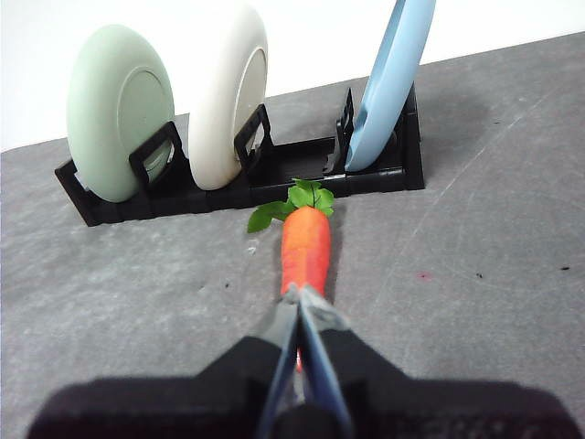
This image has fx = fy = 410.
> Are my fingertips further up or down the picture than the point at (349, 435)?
Up.
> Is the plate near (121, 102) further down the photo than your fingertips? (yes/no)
No.
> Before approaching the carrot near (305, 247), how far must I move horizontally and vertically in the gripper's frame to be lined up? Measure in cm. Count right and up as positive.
[0.5, -6.1]
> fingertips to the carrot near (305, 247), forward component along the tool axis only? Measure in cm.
16.7
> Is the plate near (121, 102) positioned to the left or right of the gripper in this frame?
left
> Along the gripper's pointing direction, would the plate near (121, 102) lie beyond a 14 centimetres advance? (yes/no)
Yes.
